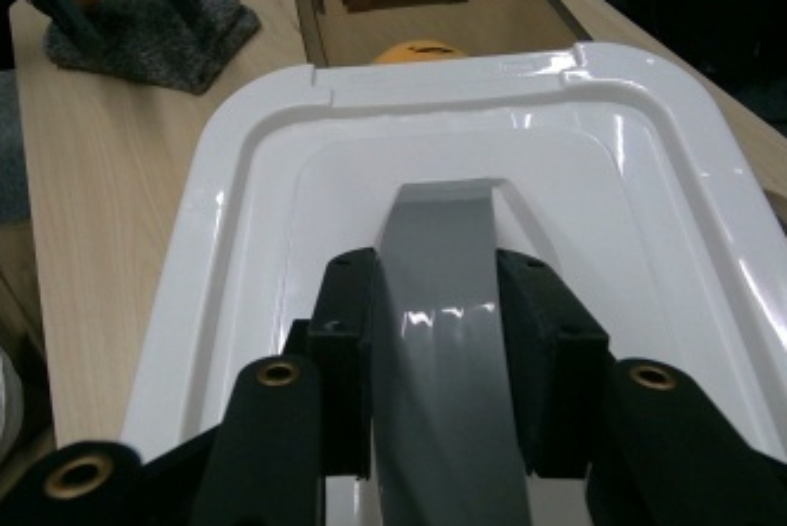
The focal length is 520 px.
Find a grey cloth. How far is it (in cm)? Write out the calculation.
Position in the image: (162, 55)
Edges: (46, 39), (248, 39)
Apparent size = 248 − 46 = 202 px
True size ≈ 17.8 cm
Depth = focal length × true size / apparent size = 520 × 17.8 / 202 = 45.8 cm
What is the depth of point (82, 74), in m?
0.476
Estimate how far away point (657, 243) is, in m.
0.141
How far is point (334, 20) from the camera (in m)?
0.363
